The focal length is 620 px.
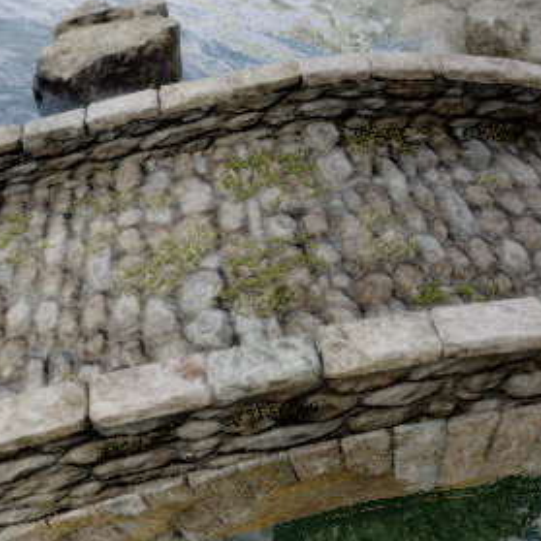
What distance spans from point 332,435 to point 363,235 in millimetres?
2020

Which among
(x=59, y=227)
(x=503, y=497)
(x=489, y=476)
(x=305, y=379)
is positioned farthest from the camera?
(x=503, y=497)

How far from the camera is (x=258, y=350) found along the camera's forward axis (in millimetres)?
3786

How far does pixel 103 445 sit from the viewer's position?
3874mm

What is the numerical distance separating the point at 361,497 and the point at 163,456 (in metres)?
1.65

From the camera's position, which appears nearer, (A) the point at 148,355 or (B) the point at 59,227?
(A) the point at 148,355

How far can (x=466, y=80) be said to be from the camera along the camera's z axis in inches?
266

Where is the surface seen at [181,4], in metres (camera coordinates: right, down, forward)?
(-3.28, -9.56, 24.65)

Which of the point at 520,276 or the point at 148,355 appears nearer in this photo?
the point at 148,355

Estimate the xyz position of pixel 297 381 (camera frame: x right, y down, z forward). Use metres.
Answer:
(0.16, 0.69, 3.68)

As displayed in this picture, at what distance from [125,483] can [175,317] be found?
1.42 meters

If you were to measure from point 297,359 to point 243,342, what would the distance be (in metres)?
1.14

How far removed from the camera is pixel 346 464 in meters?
4.33

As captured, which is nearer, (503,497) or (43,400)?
(43,400)

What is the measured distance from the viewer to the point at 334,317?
4.84 meters

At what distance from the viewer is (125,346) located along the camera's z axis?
4.91 metres

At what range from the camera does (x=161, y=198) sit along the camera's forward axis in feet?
20.9

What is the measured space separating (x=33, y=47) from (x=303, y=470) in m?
15.5

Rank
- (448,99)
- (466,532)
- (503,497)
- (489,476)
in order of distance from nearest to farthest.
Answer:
(489,476)
(448,99)
(466,532)
(503,497)

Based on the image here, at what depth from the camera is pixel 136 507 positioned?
4343 mm

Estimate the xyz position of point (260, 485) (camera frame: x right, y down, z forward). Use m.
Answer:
(-0.07, 1.61, 4.40)

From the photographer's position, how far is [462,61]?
678cm

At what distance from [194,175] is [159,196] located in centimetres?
54
